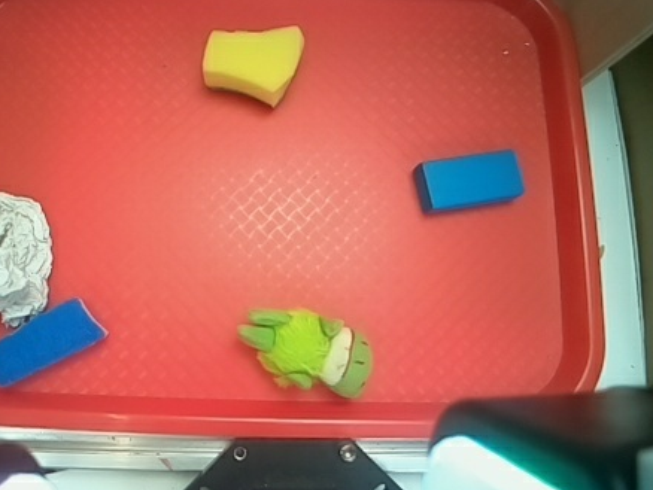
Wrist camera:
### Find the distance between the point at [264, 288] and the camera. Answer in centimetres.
Roughly 30.4 centimetres from the viewpoint.

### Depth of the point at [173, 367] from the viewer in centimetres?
Close to 28.7 centimetres.

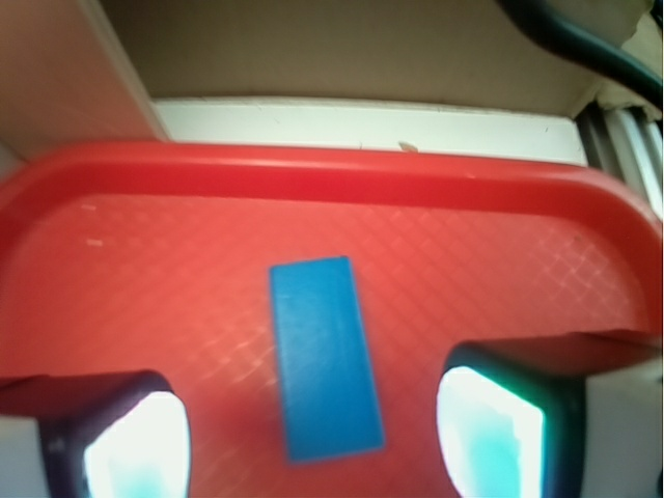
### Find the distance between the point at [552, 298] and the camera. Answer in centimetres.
Roughly 14.3 centimetres from the viewpoint.

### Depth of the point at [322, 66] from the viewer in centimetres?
Close to 16.2 centimetres.

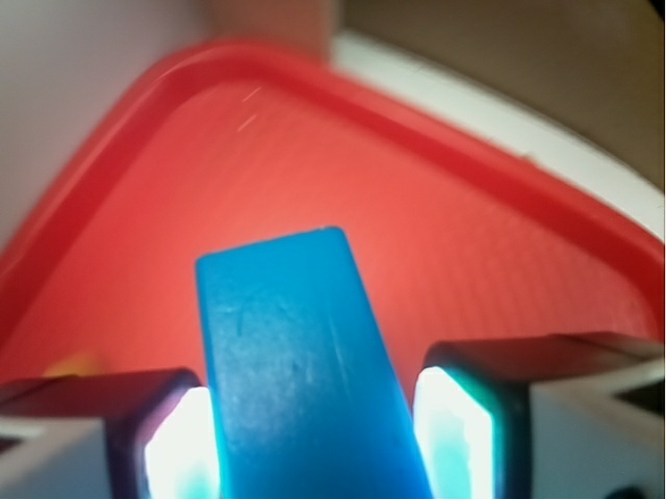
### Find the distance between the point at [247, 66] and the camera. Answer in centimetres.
Roughly 18.1 centimetres from the viewpoint.

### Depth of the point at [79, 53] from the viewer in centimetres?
Close to 14.6 centimetres.

